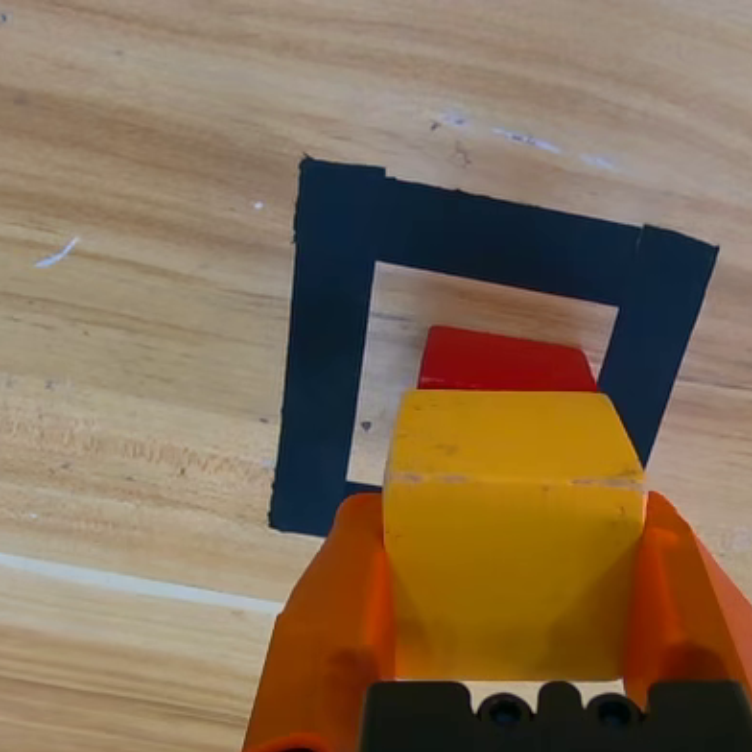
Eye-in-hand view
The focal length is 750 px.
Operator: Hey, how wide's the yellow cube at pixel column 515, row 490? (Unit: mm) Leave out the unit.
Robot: 41
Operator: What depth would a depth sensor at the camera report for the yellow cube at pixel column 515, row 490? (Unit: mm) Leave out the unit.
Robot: 120
